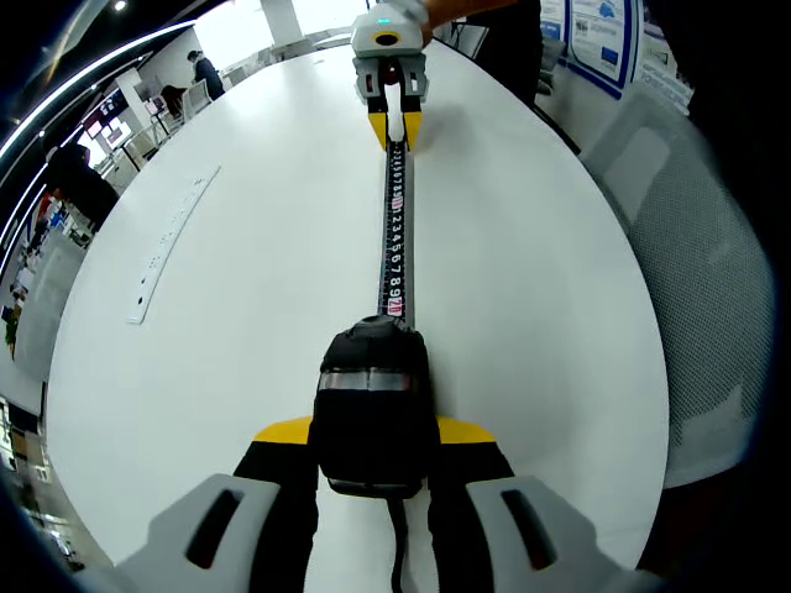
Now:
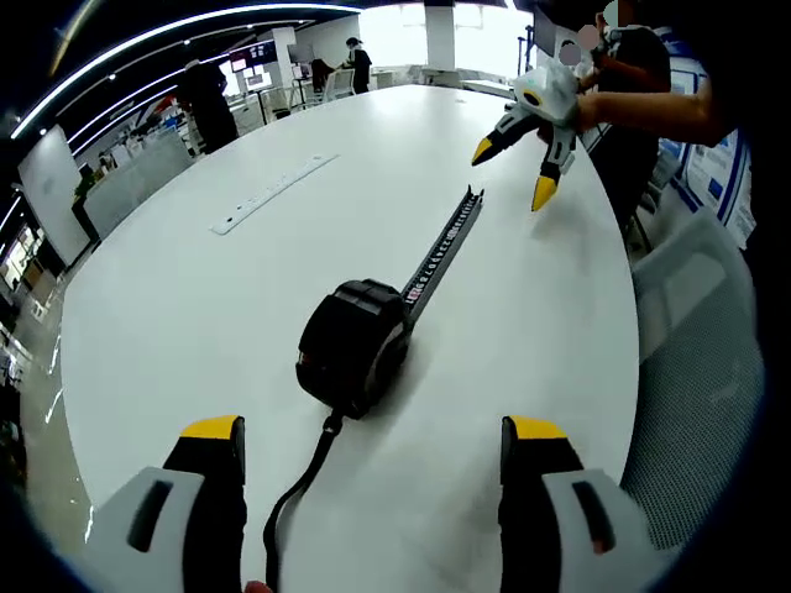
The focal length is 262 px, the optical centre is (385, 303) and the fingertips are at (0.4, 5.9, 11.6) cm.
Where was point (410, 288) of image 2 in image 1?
[386, 301]
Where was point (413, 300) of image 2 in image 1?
[399, 316]
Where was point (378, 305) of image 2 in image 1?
[397, 370]
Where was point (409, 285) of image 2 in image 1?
[383, 299]
